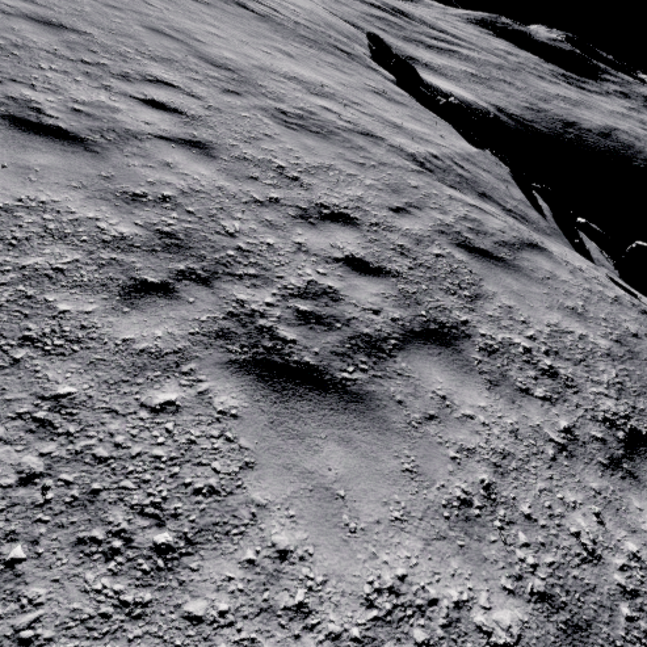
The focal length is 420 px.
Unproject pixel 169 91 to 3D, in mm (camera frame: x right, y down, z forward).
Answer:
(-2495, -3819, 6668)

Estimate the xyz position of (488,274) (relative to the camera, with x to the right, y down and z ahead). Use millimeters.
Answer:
(2323, -701, 5727)

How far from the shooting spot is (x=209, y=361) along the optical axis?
3186 millimetres

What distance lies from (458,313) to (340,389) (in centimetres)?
207

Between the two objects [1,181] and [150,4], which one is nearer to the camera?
[1,181]

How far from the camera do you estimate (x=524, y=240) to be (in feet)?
23.4

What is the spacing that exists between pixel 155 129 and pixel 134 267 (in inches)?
116

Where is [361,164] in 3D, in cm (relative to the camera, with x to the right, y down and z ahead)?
(68, -282, 714)

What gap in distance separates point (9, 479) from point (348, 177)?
5635 mm

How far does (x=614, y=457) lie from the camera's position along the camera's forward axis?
3.88m

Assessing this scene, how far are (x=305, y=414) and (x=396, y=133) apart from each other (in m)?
8.61

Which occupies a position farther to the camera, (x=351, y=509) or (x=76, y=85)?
(x=76, y=85)

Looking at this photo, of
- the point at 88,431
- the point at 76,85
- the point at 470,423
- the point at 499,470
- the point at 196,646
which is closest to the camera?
the point at 196,646

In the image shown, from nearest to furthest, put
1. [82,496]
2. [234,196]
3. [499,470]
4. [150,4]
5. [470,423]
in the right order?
1. [82,496]
2. [499,470]
3. [470,423]
4. [234,196]
5. [150,4]

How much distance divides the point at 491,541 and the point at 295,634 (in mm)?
1432

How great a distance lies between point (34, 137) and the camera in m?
4.50

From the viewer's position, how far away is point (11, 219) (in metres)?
3.54

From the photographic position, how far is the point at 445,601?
2.54 meters

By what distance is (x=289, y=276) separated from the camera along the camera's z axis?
422 cm

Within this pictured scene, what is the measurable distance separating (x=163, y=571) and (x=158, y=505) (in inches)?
12.6

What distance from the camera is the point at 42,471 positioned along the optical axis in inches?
92.9

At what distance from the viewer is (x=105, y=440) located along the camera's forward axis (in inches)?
101

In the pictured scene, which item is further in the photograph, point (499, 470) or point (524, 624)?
point (499, 470)
